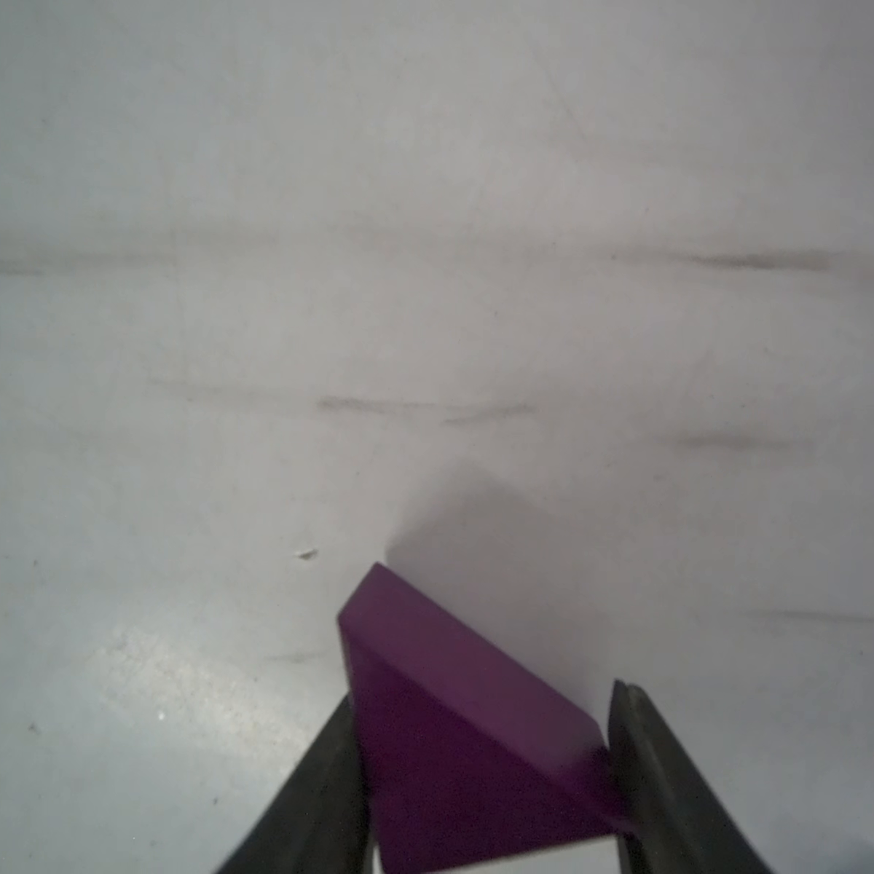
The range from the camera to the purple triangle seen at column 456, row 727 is 8cm.
